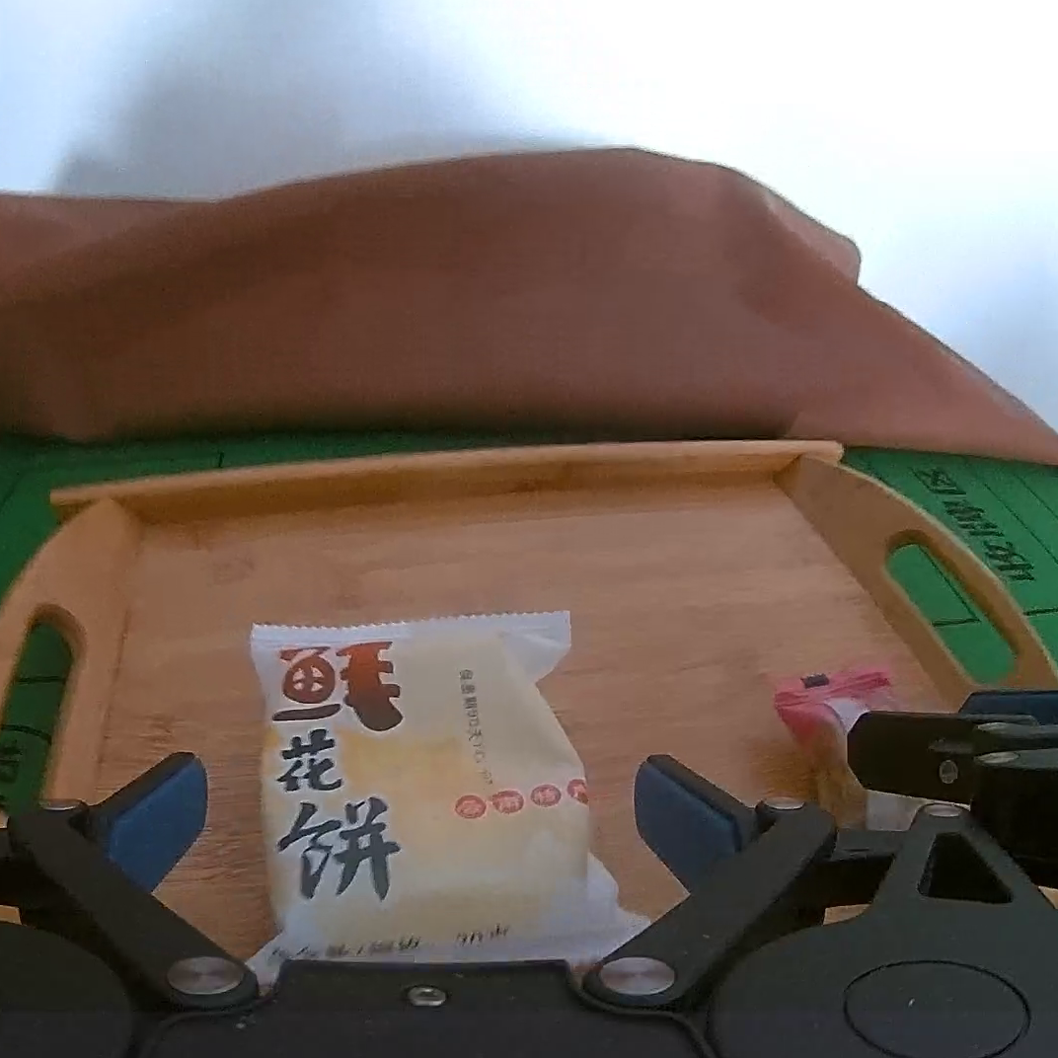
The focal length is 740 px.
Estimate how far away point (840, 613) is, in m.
0.262
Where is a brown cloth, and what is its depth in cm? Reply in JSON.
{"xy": [602, 293], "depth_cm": 40.4}
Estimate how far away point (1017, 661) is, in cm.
20.6
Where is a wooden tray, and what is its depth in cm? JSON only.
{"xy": [712, 573], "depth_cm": 27.9}
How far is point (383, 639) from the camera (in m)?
0.205
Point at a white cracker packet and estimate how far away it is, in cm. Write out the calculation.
Location: (420, 779)
Opposite edges: (261, 804), (587, 789)
Span in the image = √((587 - 261)² + (804 - 789)²) = 326 px
Actual span ≈ 7.9 cm
Depth = focal length · actual span / span in the image = 740 · 7.9 / 326 = 17.9 cm
